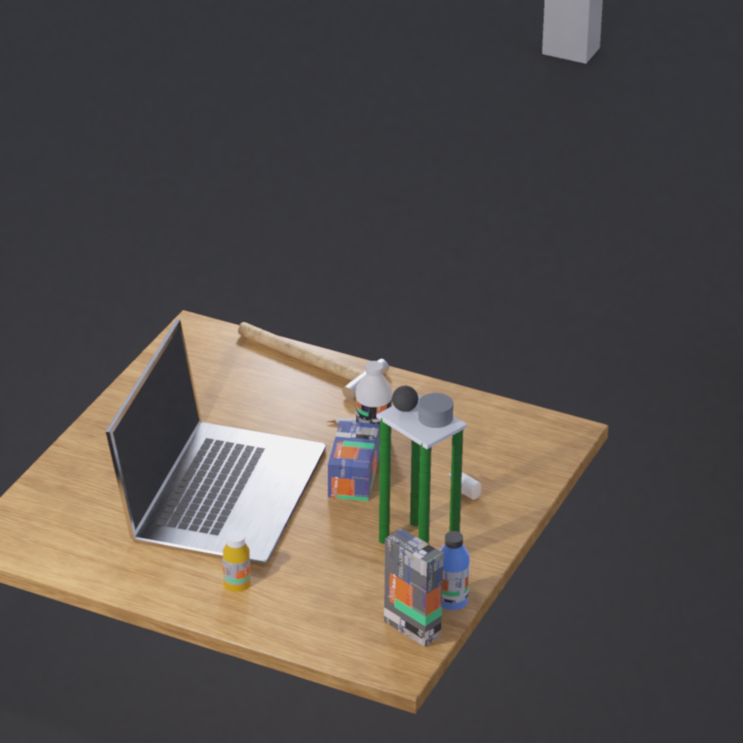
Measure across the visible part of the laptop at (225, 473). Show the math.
Real size ≈ 35.8 cm
Endpoints: (120, 407), (292, 516)
Size in the image = √((292 − 120)² + (516 − 407)²) = 204 px
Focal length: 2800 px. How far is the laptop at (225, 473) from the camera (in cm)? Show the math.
Distance from the camera = focal length × real size ÷ size in the image = 2800 × 35.8 ÷ 204 = 491.4 cm
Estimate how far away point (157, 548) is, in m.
4.71
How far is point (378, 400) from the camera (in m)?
4.89
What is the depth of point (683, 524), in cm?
596.5
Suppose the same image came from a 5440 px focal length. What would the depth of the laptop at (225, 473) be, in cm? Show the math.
Distance from the camera = focal length × real size ÷ size in the image = 5440 × 35.8 ÷ 204 = 954.7 cm
